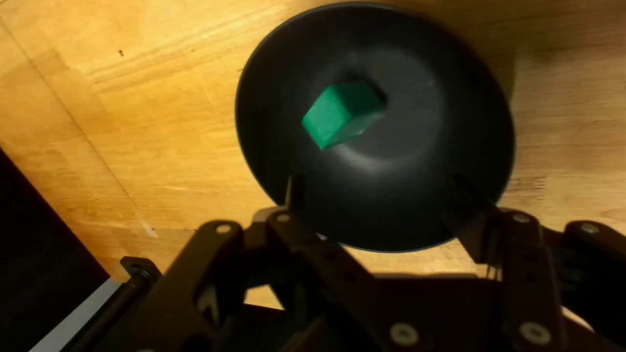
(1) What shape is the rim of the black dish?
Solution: Round
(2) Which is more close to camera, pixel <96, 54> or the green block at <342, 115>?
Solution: the green block at <342, 115>
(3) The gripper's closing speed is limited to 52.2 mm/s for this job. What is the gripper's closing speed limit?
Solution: 52.2 mm/s
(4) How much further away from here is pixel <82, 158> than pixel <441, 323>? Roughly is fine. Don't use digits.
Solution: thirty-eight centimetres
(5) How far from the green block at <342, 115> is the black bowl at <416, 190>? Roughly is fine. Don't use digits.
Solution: eight centimetres
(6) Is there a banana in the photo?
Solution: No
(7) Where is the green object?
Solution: The green block is in the black bowl.
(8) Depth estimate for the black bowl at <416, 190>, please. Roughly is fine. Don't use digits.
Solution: twenty-six centimetres
